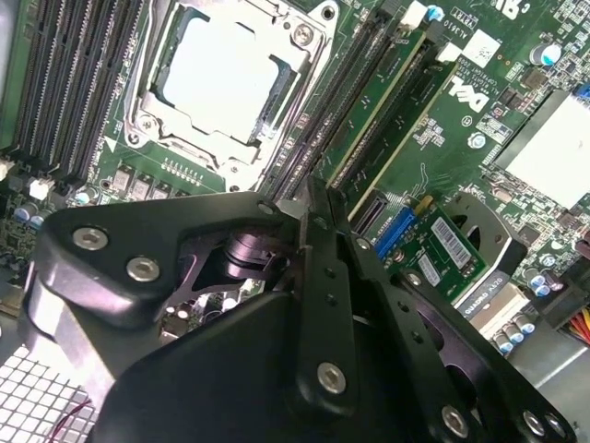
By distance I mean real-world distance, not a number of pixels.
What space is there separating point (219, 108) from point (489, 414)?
151 millimetres

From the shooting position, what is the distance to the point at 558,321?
0.205m

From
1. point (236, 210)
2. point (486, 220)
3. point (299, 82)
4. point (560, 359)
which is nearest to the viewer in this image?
point (236, 210)

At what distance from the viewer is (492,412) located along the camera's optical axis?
0.085 meters

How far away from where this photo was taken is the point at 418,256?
16.9 centimetres

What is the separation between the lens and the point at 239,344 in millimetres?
72

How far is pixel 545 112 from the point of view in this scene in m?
0.167

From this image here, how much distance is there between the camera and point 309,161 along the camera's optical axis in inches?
7.29

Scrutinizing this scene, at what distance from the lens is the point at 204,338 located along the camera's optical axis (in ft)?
0.229

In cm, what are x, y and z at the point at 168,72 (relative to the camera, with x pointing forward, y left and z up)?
(16.3, 5.6, 6.5)

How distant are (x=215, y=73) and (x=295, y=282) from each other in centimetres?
11.0

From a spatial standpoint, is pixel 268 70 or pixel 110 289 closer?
pixel 110 289

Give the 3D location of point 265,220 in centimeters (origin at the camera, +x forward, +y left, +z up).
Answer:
(11.3, 0.8, 0.0)

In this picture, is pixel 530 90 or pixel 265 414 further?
pixel 530 90

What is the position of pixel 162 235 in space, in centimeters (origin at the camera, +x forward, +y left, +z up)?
(8.3, 3.0, -0.4)

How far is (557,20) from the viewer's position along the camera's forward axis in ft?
0.510

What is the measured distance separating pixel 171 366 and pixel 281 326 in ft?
0.088

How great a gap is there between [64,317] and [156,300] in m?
0.018

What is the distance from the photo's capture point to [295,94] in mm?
169

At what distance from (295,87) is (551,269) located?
182 millimetres

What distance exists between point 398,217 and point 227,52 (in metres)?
0.118

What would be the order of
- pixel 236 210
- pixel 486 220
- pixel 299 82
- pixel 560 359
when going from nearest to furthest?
pixel 236 210, pixel 486 220, pixel 299 82, pixel 560 359
